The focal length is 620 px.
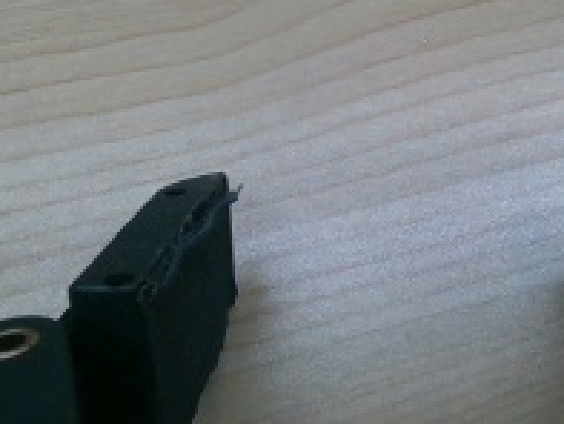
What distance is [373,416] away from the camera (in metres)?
0.10

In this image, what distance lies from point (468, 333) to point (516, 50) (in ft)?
0.21

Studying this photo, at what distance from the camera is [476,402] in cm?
9.8

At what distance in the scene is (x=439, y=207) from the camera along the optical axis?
0.373 feet

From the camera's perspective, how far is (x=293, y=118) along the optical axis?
12.6 cm

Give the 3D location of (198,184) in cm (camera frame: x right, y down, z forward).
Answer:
(-1.1, -0.4, 8.9)

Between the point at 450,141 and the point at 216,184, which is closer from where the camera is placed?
the point at 216,184

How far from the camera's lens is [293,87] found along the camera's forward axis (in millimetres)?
129

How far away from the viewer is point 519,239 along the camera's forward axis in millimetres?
109

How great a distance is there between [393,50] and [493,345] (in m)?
0.07

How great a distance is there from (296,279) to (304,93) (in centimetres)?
4.1

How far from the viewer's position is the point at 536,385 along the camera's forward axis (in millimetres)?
98

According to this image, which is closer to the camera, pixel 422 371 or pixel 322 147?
pixel 422 371

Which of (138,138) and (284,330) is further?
(138,138)

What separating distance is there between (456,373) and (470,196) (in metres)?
0.03

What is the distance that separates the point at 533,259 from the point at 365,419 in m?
0.04

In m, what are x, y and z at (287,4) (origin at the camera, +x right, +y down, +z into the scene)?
(0.002, -0.047, 0.140)

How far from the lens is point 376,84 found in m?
0.13

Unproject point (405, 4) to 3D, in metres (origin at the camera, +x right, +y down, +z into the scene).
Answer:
(0.028, -0.047, 0.137)

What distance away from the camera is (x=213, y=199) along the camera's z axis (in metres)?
0.09

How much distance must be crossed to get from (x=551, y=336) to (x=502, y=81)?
0.05m
